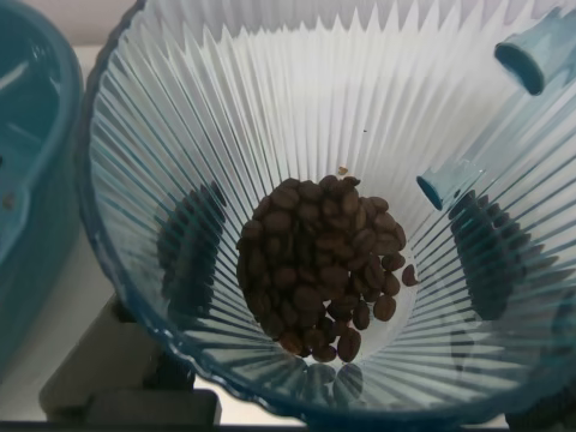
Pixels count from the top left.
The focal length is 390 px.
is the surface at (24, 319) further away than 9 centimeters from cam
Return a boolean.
True
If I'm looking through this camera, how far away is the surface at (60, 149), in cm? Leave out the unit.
13.0
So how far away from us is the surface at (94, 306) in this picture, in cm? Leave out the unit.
18.7
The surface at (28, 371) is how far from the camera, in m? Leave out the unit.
0.174
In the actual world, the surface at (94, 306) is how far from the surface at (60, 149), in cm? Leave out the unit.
8.8
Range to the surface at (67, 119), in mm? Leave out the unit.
134
